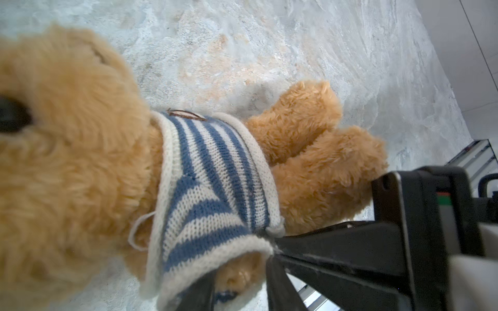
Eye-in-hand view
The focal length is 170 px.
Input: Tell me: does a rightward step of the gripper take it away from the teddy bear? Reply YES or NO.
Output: YES
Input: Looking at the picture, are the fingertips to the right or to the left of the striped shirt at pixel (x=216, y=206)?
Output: Right
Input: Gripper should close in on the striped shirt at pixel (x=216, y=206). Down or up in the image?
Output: Up
